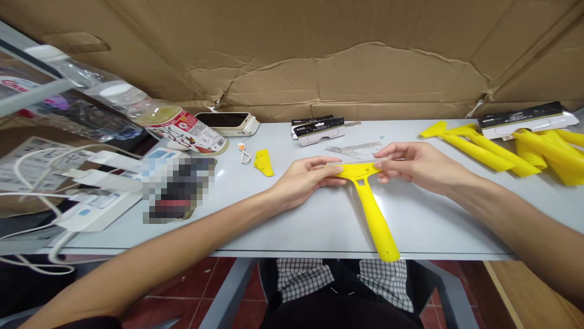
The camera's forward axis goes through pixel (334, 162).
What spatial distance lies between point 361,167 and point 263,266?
505 millimetres

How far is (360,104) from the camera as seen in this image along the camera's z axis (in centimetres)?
37.2

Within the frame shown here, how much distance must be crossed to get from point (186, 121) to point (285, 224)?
30.8cm

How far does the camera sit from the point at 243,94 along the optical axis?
14.19 inches

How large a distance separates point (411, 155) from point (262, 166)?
0.963 feet

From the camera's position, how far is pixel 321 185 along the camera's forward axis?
0.268 m

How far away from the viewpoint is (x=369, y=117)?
40.6cm

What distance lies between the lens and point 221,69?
1.038 ft

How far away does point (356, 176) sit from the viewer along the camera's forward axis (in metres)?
0.238

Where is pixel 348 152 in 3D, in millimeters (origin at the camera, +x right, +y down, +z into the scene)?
(32, -31, 329)

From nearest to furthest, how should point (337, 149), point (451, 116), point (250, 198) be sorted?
1. point (250, 198)
2. point (337, 149)
3. point (451, 116)

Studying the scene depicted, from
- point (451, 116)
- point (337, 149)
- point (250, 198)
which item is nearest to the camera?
point (250, 198)

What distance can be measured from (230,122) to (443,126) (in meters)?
0.579

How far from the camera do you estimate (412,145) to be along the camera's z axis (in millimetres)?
221

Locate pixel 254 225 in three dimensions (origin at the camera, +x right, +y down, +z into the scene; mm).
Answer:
(-123, 127, 224)

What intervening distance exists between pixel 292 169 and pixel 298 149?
0.425 ft

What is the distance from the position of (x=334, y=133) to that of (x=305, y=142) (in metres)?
0.074

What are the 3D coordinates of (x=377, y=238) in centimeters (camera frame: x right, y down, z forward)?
(6.2, 14.2, 20.7)

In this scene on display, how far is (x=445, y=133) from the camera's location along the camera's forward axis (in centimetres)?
34.1

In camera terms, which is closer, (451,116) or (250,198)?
(250,198)

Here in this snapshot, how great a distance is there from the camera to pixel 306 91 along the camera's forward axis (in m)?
0.349
